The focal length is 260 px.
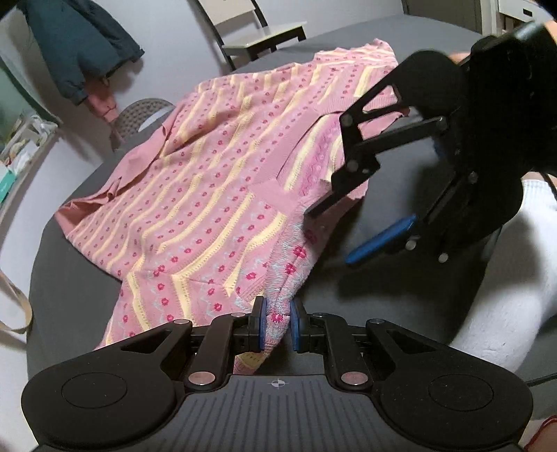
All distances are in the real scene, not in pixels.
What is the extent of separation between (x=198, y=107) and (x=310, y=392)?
0.531 meters

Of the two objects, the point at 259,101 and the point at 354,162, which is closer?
the point at 354,162

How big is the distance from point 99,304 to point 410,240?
350 mm

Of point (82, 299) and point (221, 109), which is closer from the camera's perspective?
point (82, 299)

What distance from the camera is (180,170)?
1.205ft

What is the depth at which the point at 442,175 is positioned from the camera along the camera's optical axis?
228 millimetres

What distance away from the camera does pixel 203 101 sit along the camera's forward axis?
46.0 cm

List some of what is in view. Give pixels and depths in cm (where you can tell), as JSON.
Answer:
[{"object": "grey bed", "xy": [393, 45]}, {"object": "dark jacket", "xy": [79, 45]}, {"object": "sweater", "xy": [216, 181], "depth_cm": 31.8}, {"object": "chair", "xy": [265, 35], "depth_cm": 108.4}]

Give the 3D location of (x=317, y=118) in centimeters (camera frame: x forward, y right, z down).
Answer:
(32.9, 5.1, -17.2)

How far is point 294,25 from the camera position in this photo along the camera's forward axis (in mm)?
1098

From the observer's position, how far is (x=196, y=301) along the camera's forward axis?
0.223 m

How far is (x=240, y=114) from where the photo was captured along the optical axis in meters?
0.388

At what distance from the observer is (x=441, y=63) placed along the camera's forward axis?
103 mm

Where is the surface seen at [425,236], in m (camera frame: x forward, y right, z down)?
(0.163, 0.101, -0.004)

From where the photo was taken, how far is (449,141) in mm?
129

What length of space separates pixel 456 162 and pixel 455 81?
0.172 feet

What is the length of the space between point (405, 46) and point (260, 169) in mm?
549
